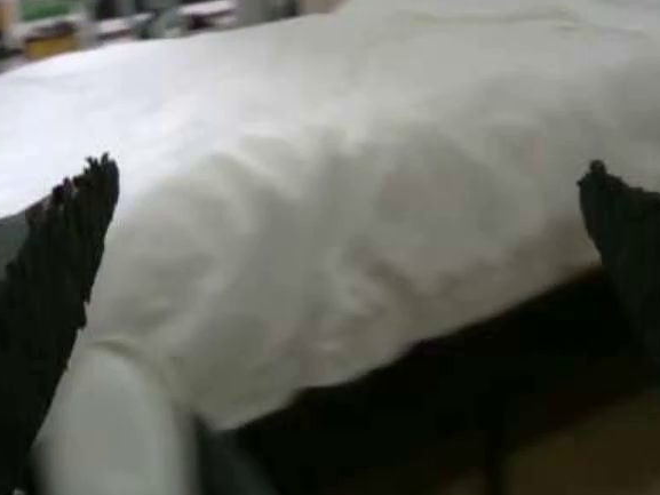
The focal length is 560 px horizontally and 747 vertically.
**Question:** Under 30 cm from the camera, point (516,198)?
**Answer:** No.

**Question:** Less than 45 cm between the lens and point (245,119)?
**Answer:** No.

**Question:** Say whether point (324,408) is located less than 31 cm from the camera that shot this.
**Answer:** No.

